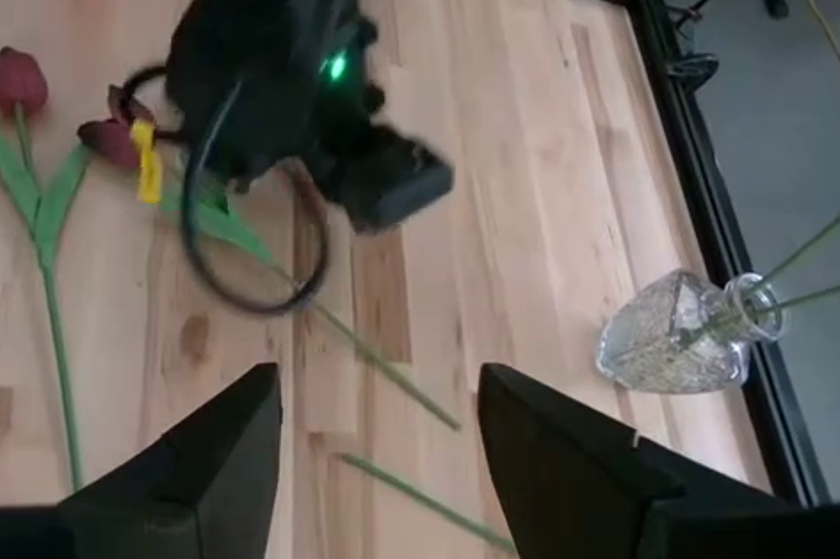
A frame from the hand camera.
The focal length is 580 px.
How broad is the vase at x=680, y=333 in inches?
3.3 inches

